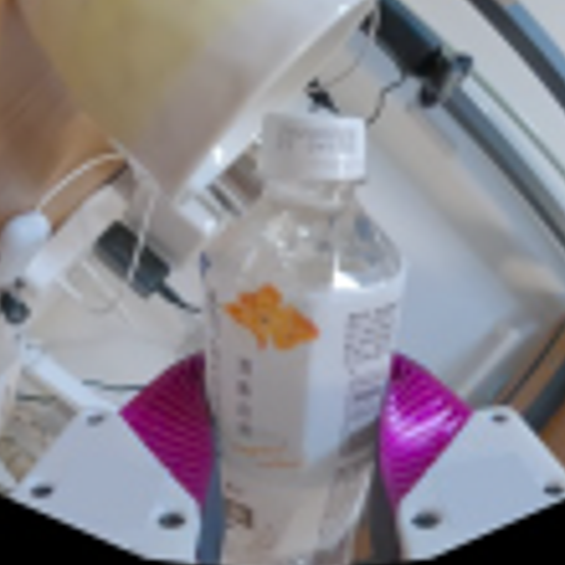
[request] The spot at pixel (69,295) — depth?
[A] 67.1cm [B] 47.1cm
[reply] [B]
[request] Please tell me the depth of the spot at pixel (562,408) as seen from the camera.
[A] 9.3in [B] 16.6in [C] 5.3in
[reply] [B]
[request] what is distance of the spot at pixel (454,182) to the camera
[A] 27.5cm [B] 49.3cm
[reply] [B]
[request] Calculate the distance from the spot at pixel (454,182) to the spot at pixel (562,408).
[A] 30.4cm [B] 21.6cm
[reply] [A]
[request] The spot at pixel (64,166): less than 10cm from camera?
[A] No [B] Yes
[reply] [A]
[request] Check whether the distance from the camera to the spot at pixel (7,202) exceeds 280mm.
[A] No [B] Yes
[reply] [A]
